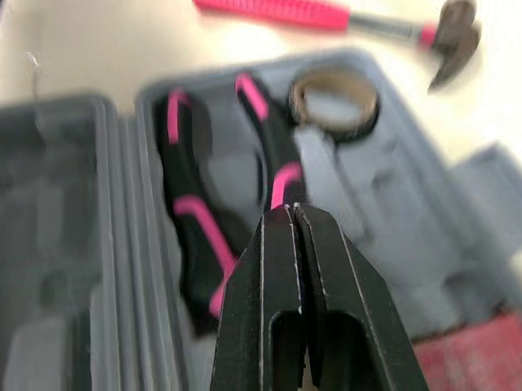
A gripper closing on the brown tape roll needs an opening of about 42 millimetres.
In this image, the depth of the brown tape roll is roughly 155 millimetres.
